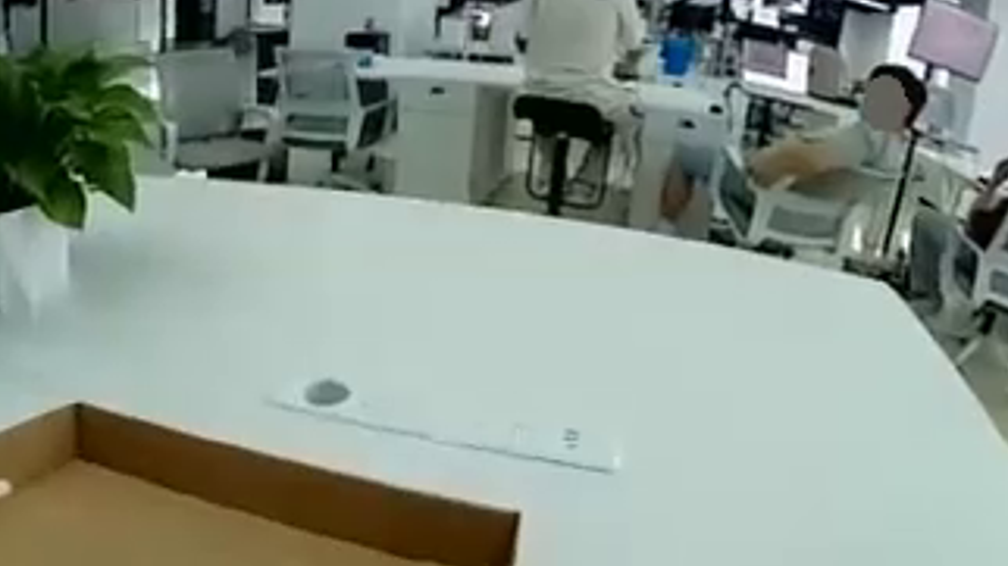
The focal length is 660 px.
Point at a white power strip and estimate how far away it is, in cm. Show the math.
Location: (574, 448)
Opposite edges: (284, 391), (622, 458)
Span in pixels = √((622 − 284)² + (458 − 391)²) = 345 px
Real span ≈ 28.8 cm
Depth = focal length × real span / span in pixels = 660 × 28.8 / 345 = 55.1 cm
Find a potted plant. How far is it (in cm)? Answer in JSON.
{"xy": [10, 145], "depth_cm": 53.7}
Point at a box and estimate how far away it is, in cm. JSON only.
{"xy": [95, 542], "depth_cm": 29.0}
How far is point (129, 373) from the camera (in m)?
0.55
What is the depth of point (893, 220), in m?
2.92
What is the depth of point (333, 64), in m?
2.97
